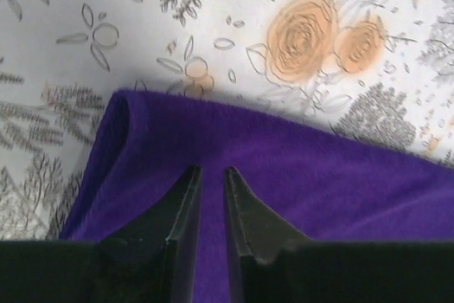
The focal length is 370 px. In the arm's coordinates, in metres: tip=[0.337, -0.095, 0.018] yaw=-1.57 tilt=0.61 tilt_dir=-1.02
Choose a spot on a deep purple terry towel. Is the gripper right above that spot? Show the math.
Deep purple terry towel: at (352, 190)
Where the gripper would land: (198, 158)
Gap right in the picture ≈ 0.106 m
Gap up in the picture ≈ -0.064 m
Picture right, in the arm's axes = (cos(yaw), sin(yaw)) = (cos(-1.57), sin(-1.57)) = (0.001, -1.000)
Picture up, in the arm's axes = (-sin(yaw), cos(yaw)) = (1.000, 0.001)
Move = gap right × picture right + gap up × picture up = 0.106 × (0.001, -1.000) + (-0.064) × (1.000, 0.001) = (-0.064, -0.106) m
Target = tip + move = (0.337, -0.095) + (-0.064, -0.106) = (0.273, -0.201) m
Distance to move = √((-0.064)² + (-0.106)²) = 0.124 m
Lined up (within 0.02 m)? 0.124 ≥ 0.02, so no
